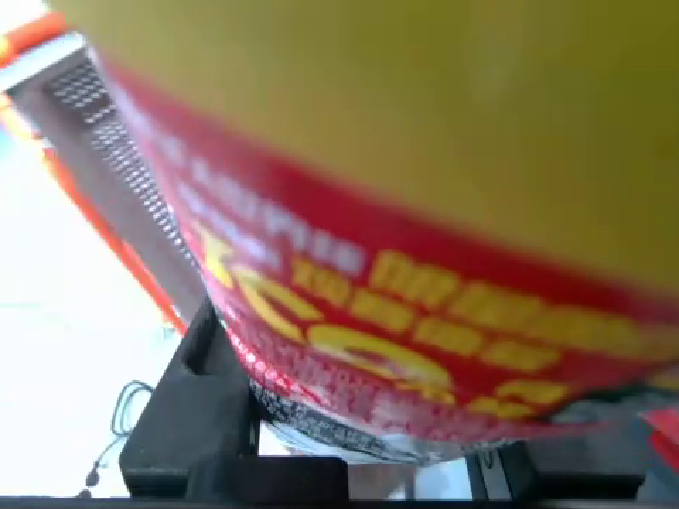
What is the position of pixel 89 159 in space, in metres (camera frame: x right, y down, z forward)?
(-0.255, -0.098, 0.466)

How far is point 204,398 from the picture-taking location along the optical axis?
76mm

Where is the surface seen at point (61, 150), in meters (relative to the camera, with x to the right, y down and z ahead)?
(-0.277, -0.104, 0.453)

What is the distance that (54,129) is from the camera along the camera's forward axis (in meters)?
0.452

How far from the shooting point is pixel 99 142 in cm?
47.4

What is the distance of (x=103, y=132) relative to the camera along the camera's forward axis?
1.568 feet

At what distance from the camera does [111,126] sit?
0.483 m

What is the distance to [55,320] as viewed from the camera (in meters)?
1.101

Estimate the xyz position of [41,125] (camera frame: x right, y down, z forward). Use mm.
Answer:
(-293, -128, 446)

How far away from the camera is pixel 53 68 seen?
457 millimetres

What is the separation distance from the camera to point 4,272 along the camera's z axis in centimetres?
113.3

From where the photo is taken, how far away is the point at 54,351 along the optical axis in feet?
3.513
